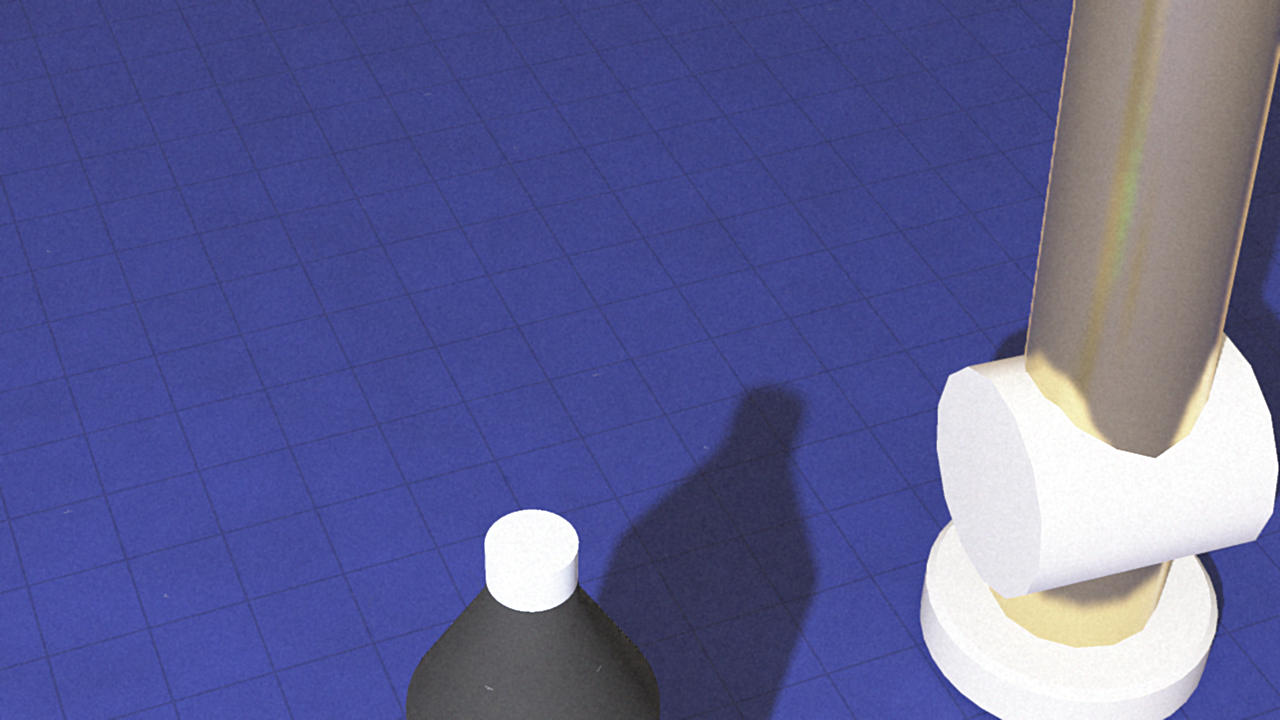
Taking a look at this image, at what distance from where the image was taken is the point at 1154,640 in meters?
1.037

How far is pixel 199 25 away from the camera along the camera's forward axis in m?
1.482

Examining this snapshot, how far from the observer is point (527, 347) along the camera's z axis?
4.065 feet

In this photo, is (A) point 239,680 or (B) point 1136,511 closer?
(B) point 1136,511

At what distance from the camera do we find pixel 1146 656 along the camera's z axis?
1.029m

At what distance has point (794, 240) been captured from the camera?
1320mm

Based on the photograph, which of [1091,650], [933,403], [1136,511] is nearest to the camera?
[1136,511]

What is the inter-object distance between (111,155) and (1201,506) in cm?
73.6

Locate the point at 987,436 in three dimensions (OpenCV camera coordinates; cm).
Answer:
(15.8, 3.5, 98.1)

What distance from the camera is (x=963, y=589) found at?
105.9cm

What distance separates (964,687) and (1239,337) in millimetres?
337

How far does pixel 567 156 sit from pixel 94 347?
0.328m

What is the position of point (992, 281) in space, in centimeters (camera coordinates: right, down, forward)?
(21.2, -4.7, 129.5)

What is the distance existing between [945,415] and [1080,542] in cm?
10.1

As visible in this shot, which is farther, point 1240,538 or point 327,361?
point 327,361

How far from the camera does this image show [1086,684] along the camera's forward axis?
39.98 inches

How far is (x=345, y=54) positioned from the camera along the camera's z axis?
1.460 meters

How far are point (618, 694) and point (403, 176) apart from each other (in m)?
0.691

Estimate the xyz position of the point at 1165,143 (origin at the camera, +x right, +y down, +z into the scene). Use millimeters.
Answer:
(208, -86, 855)

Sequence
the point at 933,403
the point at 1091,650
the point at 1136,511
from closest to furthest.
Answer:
the point at 1136,511, the point at 1091,650, the point at 933,403

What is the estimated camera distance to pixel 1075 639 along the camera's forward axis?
102.9 centimetres

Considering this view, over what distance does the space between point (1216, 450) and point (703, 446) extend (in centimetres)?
31.2

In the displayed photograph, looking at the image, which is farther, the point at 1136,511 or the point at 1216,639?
the point at 1216,639
